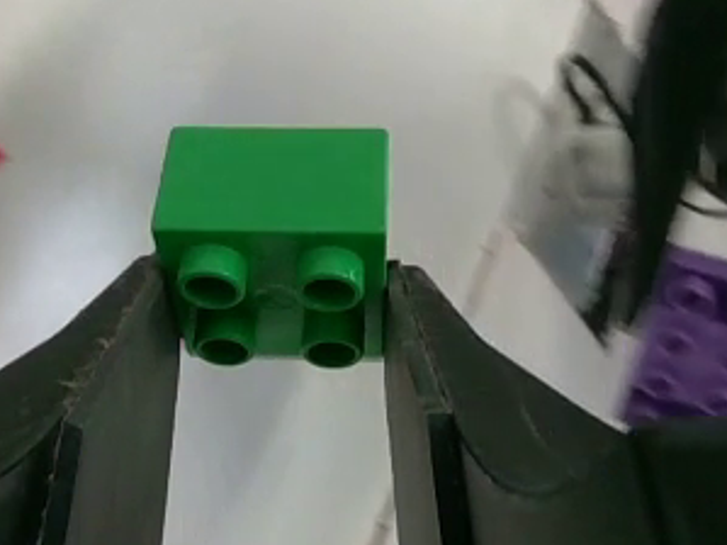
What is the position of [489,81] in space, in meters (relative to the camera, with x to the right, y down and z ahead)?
(0.074, -0.113, 0.555)

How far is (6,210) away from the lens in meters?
0.328

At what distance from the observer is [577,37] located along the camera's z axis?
63.7cm

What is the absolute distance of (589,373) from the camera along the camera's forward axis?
60.9cm

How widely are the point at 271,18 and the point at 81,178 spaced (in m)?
0.128

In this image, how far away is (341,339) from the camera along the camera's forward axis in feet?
0.455

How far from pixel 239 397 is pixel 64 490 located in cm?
32.5

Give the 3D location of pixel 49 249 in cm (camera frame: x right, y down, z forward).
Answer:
(-11.3, -0.9, 34.0)

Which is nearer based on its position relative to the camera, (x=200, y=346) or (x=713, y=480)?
(x=713, y=480)

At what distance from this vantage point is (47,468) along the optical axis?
7.7 cm

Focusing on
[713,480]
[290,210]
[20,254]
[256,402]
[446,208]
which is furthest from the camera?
[446,208]

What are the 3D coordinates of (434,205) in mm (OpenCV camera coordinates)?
(37, -36, 509)

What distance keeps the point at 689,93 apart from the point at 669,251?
0.143 feet

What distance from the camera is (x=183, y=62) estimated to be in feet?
1.277

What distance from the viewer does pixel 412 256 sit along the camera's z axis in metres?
0.492

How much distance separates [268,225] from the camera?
0.419 ft

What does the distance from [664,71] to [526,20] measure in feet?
1.231

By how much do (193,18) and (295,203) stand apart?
28.8 centimetres

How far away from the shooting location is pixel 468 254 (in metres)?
0.529

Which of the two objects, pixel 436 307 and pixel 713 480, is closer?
pixel 713 480

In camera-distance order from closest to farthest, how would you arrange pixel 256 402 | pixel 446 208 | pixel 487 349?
pixel 487 349
pixel 256 402
pixel 446 208

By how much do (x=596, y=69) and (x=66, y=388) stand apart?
22.89 inches

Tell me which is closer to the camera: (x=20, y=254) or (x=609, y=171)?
(x=20, y=254)
